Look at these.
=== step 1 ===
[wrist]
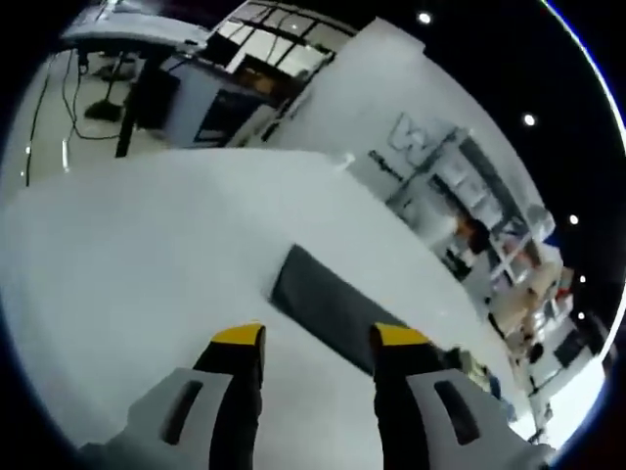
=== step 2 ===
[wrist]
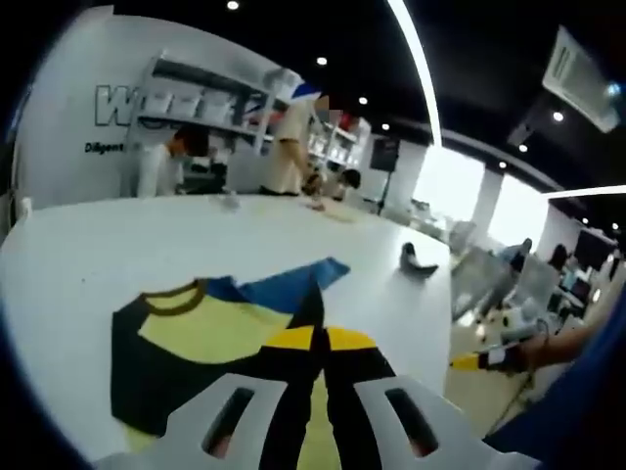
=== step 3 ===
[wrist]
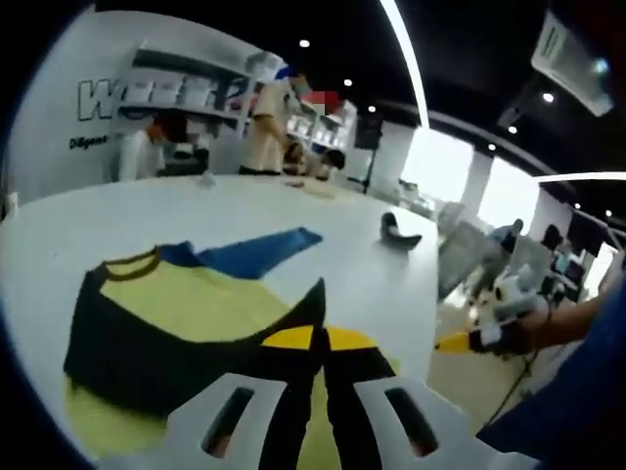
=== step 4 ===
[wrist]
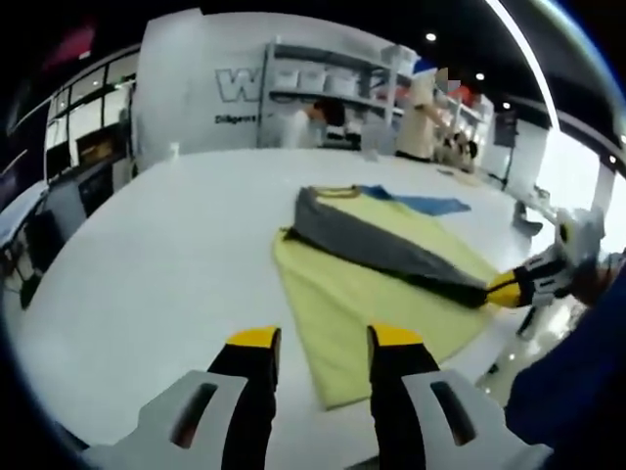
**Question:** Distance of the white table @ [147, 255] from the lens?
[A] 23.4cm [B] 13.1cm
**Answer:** A

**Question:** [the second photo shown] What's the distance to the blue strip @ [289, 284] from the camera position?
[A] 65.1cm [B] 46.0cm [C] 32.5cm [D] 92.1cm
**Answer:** B

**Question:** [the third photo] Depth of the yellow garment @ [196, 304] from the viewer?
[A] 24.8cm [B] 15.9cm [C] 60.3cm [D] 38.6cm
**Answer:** A

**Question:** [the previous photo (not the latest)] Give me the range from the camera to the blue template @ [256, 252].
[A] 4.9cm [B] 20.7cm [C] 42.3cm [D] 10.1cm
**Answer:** C

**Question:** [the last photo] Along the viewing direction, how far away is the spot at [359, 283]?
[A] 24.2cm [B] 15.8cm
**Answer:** A

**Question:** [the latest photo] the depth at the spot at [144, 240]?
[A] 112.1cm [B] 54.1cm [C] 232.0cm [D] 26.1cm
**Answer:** D

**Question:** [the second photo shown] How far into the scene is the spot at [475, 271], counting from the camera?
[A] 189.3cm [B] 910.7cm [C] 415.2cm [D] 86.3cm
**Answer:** D

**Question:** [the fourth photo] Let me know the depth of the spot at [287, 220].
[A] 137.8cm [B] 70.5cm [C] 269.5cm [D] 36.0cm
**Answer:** D

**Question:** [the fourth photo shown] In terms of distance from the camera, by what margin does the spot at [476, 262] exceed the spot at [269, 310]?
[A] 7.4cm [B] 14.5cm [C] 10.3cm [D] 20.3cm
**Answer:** C

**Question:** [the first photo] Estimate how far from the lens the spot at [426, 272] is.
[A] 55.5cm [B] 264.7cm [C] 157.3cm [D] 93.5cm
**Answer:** A

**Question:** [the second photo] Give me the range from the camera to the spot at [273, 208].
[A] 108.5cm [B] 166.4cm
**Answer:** A

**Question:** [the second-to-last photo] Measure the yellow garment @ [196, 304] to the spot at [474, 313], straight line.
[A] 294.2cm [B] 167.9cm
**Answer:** A

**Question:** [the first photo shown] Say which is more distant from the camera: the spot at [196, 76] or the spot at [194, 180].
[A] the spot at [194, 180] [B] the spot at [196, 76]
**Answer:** B

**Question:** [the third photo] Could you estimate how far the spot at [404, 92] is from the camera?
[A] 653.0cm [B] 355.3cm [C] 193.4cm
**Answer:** B

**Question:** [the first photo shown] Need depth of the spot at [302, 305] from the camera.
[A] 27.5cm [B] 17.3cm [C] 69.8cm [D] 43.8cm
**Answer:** B

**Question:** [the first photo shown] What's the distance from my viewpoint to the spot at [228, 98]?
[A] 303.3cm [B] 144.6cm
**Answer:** B

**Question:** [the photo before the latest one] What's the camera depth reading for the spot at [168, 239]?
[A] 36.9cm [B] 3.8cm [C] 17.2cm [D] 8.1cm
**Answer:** A

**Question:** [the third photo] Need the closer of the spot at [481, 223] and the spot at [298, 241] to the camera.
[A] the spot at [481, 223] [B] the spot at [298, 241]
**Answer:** B

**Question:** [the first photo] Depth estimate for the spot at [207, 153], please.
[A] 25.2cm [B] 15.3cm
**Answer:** A

